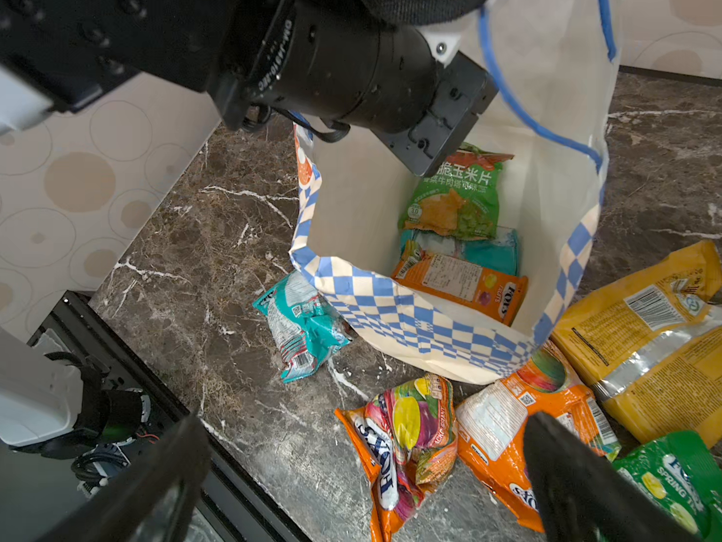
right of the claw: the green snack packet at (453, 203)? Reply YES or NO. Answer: YES
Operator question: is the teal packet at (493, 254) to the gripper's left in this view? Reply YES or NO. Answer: NO
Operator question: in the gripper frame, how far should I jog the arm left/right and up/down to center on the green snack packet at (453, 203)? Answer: Move 11.6 cm right and 6.3 cm down.
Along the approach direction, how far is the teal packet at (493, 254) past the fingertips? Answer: Looks like 30.5 cm.
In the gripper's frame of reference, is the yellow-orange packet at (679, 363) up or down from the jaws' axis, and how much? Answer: It's 14.5 cm down in the gripper's frame.
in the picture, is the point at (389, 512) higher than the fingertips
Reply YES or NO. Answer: NO.
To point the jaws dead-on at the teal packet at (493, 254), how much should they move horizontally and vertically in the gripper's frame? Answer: You'd move 15.7 cm right and 10.6 cm down.
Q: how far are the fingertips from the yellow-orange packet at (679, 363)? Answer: 37.2 cm in a straight line.
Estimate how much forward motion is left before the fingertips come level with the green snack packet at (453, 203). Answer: 35.9 cm or so.
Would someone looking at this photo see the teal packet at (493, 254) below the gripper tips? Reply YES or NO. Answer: NO.
